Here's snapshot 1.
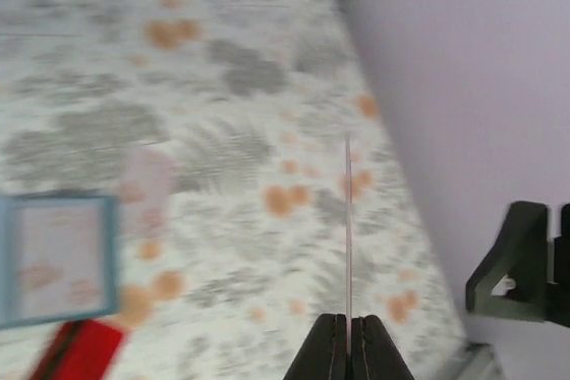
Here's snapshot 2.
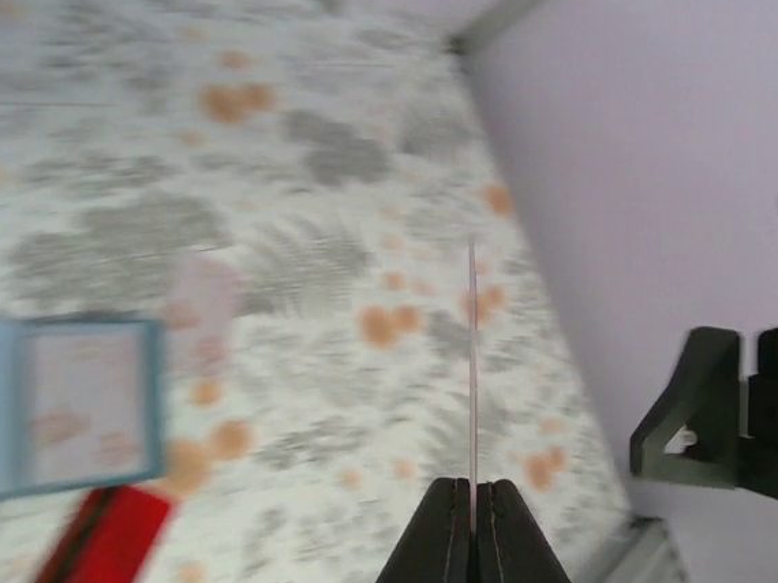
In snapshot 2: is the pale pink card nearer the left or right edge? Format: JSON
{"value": "left"}
